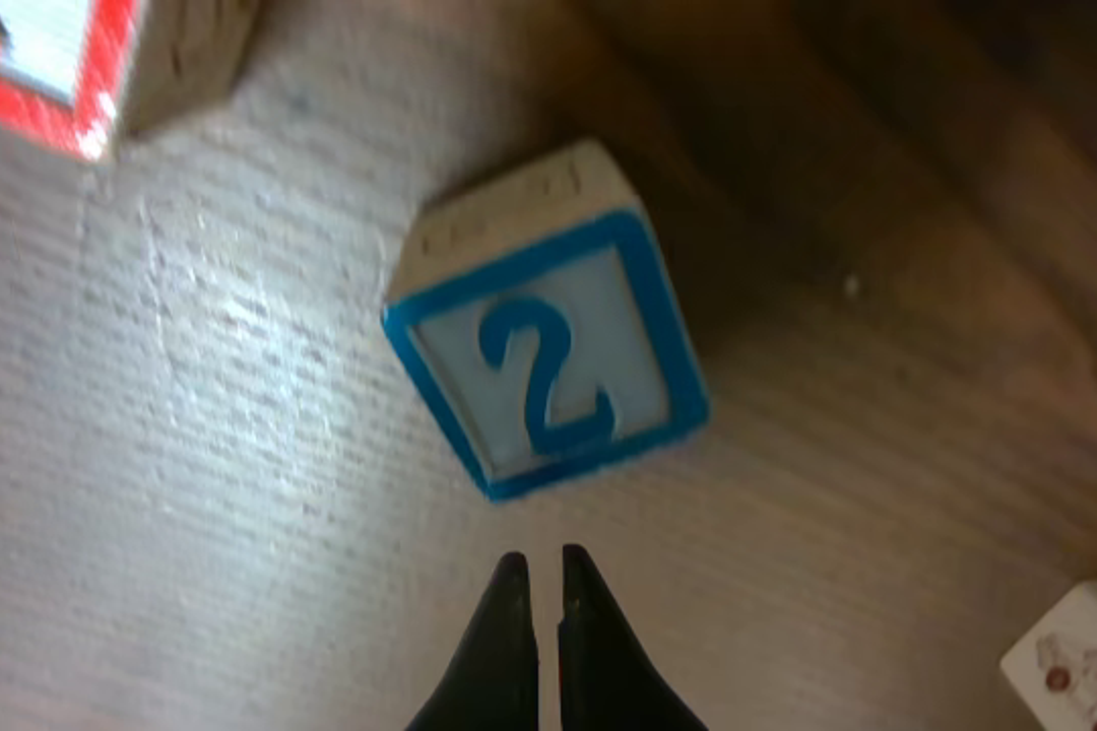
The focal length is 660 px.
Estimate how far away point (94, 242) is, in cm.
9.4
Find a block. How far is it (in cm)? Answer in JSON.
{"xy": [533, 321], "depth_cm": 6.9}
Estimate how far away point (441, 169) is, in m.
0.091
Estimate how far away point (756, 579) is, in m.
0.133
